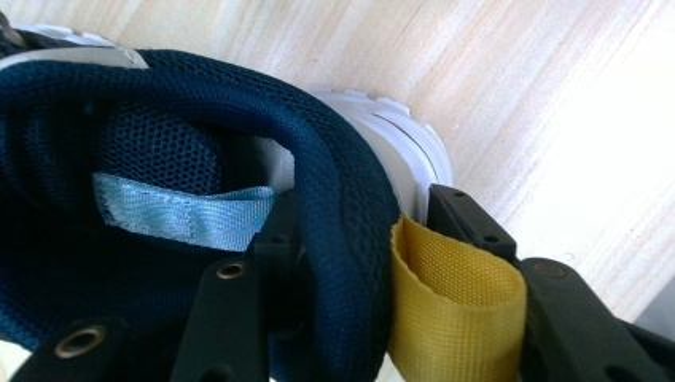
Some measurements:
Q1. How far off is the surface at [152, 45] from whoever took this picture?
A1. The surface at [152, 45] is at a depth of 5.7 inches.

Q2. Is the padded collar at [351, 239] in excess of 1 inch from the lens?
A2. Yes

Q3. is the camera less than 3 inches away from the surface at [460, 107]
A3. No

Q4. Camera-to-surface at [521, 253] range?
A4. The depth of the surface at [521, 253] is 6.3 inches.

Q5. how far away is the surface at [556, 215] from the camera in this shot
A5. Judging by eye, the surface at [556, 215] is 6.2 inches from the camera.

